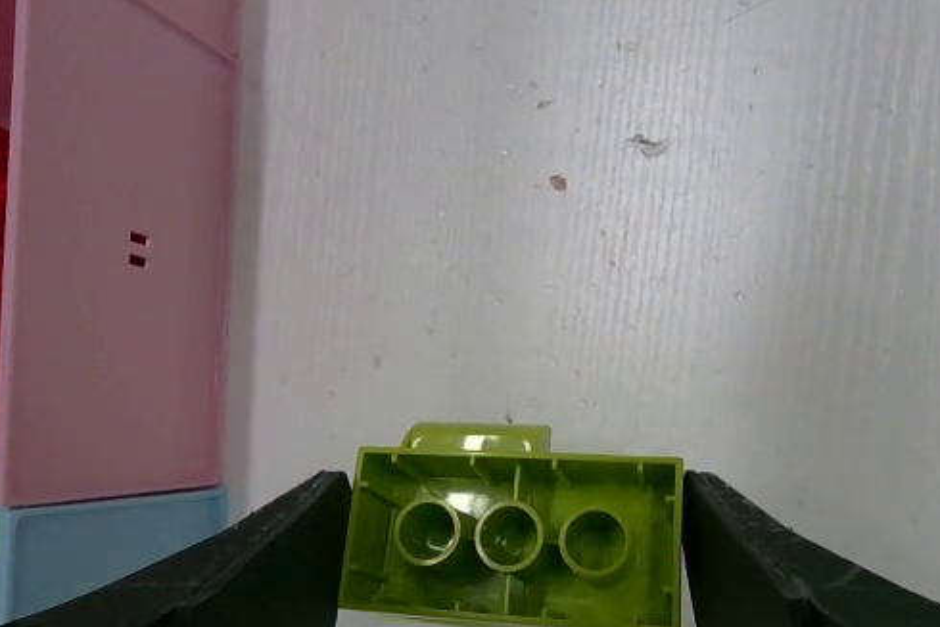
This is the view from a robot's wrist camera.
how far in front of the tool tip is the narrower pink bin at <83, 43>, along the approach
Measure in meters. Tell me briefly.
About 0.125 m along the axis.
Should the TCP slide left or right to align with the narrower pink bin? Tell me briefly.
Easy: left.
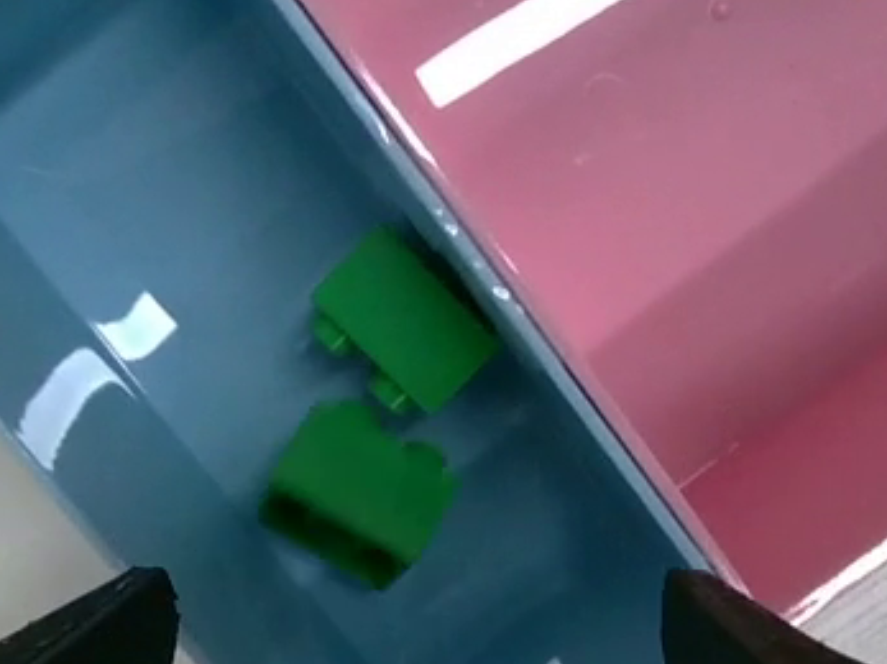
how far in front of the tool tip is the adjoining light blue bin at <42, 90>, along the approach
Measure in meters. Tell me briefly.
About 0.108 m along the axis.
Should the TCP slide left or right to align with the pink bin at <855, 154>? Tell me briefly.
Easy: right.
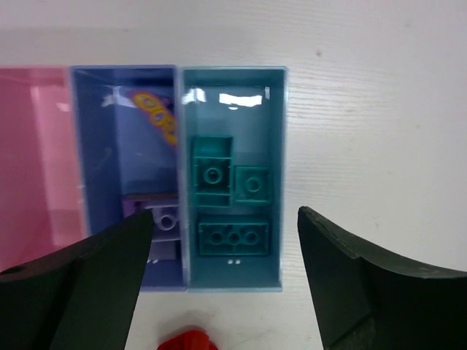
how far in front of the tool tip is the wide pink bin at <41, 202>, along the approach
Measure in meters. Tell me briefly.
About 0.075 m along the axis.
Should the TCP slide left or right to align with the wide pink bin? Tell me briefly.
Easy: left.
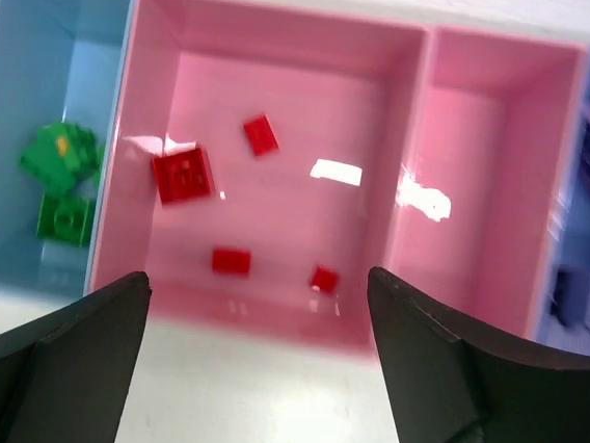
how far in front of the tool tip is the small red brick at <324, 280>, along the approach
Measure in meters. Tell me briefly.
About 0.064 m along the axis.
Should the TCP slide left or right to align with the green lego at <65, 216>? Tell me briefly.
Easy: left.
